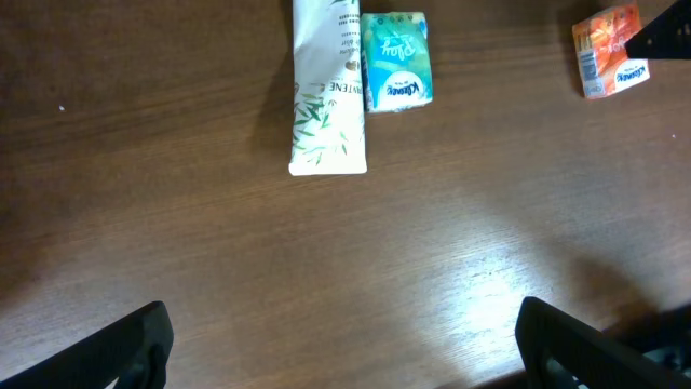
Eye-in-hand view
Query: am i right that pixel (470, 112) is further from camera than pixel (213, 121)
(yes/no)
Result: Yes
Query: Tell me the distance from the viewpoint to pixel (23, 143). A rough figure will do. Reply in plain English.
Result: Relative to the camera, pixel (23, 143) sits at a depth of 256 mm.
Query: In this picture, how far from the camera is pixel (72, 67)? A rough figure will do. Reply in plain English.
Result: The z-distance from the camera to pixel (72, 67) is 258 mm.
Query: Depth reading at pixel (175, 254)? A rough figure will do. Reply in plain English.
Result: The depth at pixel (175, 254) is 288 mm.
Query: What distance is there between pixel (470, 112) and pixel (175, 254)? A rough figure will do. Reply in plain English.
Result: A straight line from pixel (470, 112) to pixel (175, 254) would be 291 mm long.
